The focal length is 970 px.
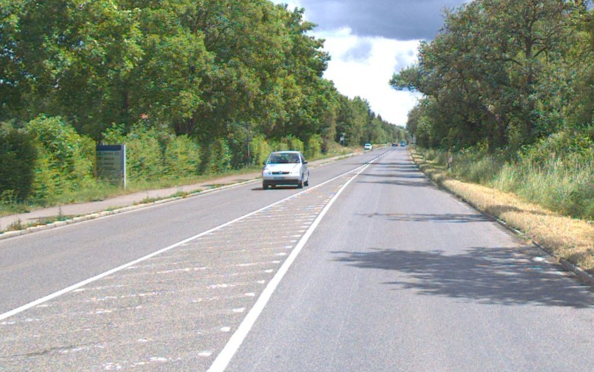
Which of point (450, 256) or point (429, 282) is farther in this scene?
point (450, 256)

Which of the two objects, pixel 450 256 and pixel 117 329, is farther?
pixel 450 256

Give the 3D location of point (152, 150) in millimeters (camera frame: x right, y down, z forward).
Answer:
(-6327, -1508, 44031)

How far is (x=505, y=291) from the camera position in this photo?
10.8m

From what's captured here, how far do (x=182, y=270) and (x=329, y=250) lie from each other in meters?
3.14

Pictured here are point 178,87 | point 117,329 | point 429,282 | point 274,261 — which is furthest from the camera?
point 178,87

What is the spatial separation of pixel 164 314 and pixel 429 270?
440 centimetres

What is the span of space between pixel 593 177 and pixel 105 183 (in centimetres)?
1854

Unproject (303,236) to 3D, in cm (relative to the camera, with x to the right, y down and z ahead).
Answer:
(12, 85, 1728)

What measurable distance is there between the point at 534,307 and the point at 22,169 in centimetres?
2249

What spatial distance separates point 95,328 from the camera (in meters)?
8.70

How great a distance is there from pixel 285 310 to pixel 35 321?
7.40ft

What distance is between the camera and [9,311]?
1002cm

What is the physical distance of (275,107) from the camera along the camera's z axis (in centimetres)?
6321

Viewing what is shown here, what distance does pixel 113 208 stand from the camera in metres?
28.7

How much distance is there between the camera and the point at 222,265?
13.2 metres

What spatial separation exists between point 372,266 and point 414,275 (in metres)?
1.11

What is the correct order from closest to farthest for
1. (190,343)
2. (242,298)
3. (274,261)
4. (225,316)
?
(190,343), (225,316), (242,298), (274,261)

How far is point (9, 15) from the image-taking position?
24974 millimetres

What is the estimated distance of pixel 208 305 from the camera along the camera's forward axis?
31.9 feet

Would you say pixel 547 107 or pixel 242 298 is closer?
pixel 242 298

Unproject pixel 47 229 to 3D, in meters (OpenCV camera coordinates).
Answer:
(-5.25, 0.85, 21.45)

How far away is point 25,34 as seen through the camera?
82.9 ft
